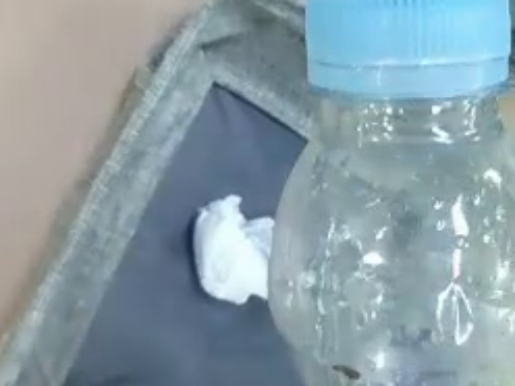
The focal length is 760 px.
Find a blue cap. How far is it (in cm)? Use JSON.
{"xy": [387, 34], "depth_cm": 9.8}
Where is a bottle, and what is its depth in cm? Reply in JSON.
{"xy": [414, 241], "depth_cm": 10.0}
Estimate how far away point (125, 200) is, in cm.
38.3
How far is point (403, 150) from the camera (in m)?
0.101
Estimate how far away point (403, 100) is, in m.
0.100
